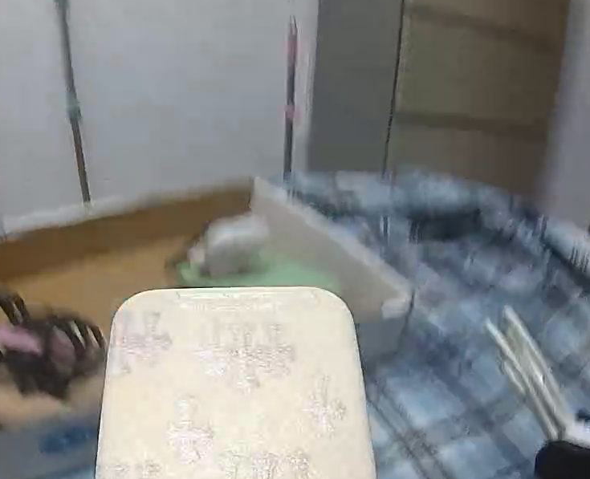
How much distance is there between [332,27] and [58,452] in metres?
1.357

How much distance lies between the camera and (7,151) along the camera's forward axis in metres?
1.211

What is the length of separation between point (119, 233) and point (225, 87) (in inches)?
44.74

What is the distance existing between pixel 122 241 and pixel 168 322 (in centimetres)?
23.8

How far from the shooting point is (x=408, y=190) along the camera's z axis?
44.3 cm

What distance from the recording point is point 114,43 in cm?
121.7

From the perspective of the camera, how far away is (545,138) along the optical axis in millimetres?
1267

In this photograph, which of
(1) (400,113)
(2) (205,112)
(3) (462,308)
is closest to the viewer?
(3) (462,308)

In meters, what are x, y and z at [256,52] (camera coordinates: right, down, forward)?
(-0.097, -0.558, 1.383)

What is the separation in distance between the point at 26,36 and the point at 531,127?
134.8cm

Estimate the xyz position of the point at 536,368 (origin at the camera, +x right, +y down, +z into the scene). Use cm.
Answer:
(8.7, 4.1, 15.7)

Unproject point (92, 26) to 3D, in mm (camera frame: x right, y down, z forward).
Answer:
(-510, -609, 1173)

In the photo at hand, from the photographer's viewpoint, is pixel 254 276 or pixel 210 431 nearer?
pixel 210 431

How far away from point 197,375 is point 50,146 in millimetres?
1346

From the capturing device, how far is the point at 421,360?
0.289m

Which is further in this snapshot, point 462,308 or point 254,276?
point 462,308

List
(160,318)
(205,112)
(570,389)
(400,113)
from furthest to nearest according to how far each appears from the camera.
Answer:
(205,112), (400,113), (570,389), (160,318)

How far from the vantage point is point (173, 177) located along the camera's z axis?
4.740ft

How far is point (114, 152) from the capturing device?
4.403 feet

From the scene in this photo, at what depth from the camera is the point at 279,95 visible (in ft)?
4.812

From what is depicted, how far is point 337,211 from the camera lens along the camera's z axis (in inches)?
17.56

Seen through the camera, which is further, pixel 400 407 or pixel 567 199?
pixel 567 199

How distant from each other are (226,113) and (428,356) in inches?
49.25
